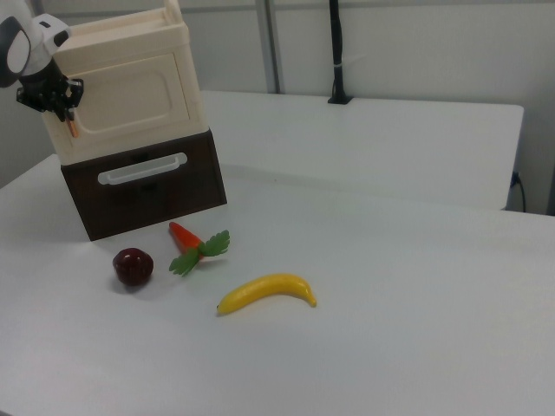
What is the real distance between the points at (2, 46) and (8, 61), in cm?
2.2
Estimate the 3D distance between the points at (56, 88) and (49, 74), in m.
0.06
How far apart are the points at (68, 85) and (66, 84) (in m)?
0.01
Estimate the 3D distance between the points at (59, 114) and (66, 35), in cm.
19.3
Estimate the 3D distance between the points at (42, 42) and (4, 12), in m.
0.11
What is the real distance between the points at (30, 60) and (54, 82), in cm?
8.0
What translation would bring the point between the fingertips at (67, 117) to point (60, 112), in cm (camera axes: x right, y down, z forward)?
-0.5, -0.7, -2.3
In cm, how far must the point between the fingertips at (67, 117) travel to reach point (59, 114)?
2.8
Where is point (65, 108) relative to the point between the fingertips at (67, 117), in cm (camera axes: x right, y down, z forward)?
1.4, -1.0, -4.3
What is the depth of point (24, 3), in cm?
85.7
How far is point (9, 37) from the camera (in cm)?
80.6
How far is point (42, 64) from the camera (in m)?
0.93
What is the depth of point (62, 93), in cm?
103.5
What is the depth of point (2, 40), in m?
0.80
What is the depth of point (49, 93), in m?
1.03
